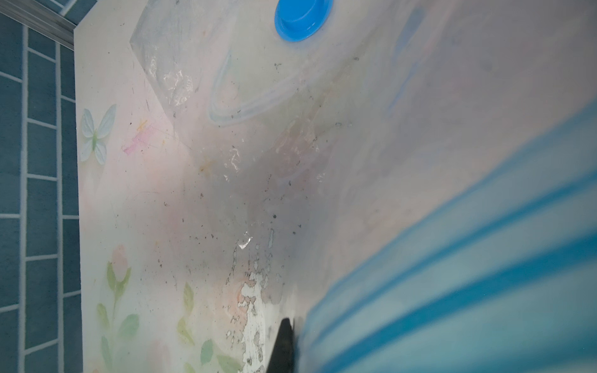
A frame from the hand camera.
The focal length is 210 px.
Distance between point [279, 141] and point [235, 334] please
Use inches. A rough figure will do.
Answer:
7
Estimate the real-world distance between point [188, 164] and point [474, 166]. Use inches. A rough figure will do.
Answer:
10
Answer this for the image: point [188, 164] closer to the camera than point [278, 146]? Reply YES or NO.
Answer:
NO
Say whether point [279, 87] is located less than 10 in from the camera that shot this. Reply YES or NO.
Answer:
YES
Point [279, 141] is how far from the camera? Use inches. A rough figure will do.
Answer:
8
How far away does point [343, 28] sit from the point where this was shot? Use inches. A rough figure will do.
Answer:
7
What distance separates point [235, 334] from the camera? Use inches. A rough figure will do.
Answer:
7
